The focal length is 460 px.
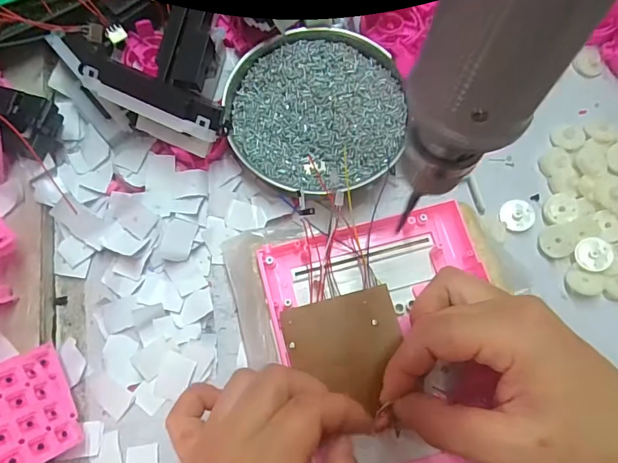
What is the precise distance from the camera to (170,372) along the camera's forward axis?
0.984 feet

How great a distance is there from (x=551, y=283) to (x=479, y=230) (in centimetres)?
7.3

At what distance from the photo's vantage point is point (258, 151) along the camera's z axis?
33.8 centimetres

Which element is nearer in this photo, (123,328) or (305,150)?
(123,328)

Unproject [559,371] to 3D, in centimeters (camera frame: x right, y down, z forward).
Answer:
(10.2, 5.7, 18.7)

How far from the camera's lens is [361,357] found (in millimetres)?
270

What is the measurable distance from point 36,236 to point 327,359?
0.720ft

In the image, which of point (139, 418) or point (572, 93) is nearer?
point (139, 418)

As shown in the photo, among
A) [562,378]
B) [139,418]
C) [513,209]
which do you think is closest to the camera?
[562,378]

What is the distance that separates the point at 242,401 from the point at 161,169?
186mm

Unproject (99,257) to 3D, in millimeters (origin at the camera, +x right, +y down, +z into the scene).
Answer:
(-150, 19, 328)

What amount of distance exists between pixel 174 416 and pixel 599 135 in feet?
1.156

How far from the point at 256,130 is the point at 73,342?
196mm

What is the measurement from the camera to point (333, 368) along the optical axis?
26.8cm

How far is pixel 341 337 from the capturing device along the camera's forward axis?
0.895 feet

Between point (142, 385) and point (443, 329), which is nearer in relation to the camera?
point (443, 329)

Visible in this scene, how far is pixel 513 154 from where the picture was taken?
34.8cm

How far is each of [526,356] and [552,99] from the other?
25.2 centimetres

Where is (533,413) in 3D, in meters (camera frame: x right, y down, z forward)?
(0.092, 0.074, 0.188)

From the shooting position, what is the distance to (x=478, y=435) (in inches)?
7.86

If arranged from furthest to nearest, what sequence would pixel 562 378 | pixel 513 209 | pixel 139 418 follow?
1. pixel 513 209
2. pixel 139 418
3. pixel 562 378

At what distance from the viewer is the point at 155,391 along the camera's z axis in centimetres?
30.0

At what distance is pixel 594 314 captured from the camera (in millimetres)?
315
